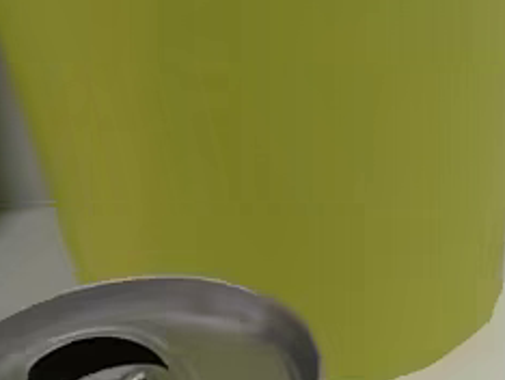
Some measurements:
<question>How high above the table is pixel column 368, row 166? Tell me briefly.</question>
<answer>Relative to the table, the height of pixel column 368, row 166 is 7.6 cm.</answer>
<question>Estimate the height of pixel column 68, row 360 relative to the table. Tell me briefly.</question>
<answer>Measured up from the table, pixel column 68, row 360 is at 10.2 cm.</answer>
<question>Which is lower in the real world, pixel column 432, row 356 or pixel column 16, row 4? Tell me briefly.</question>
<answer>Of pixel column 432, row 356 and pixel column 16, row 4, pixel column 432, row 356 is lower.</answer>
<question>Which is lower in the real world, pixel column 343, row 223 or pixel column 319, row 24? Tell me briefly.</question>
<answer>Of pixel column 343, row 223 and pixel column 319, row 24, pixel column 343, row 223 is lower.</answer>
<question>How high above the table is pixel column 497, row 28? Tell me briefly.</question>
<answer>Pixel column 497, row 28 is 10.4 cm above the table.</answer>
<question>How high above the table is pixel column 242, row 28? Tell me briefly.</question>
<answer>Pixel column 242, row 28 is 11.9 cm above the table.</answer>
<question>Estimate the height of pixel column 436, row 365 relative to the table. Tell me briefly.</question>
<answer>Relative to the table, the height of pixel column 436, row 365 is 0.0 cm.</answer>
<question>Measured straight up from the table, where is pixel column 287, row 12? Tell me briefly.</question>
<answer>Relative to the table, the height of pixel column 287, row 12 is 12.2 cm.</answer>
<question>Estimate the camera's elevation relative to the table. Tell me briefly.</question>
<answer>The lens's height over the table is 16.4 cm.</answer>
